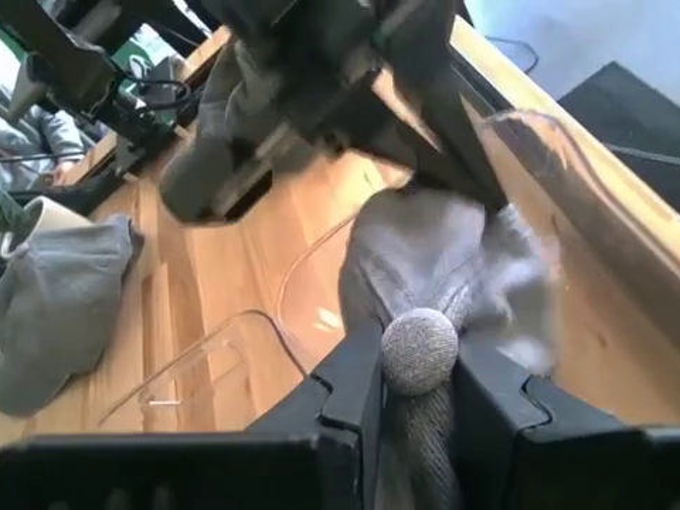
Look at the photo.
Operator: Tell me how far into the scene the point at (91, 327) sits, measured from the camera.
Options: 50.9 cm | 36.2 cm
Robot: 50.9 cm
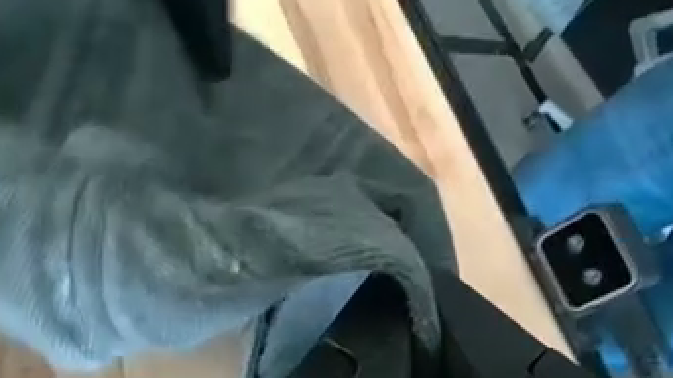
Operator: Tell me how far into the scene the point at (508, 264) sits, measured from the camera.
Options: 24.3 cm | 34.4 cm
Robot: 34.4 cm
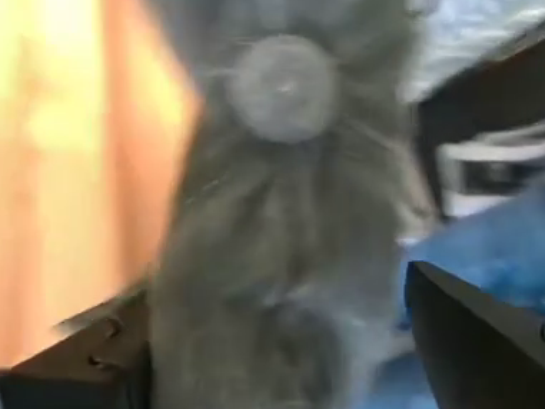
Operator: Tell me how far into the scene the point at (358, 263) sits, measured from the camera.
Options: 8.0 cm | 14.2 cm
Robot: 8.0 cm
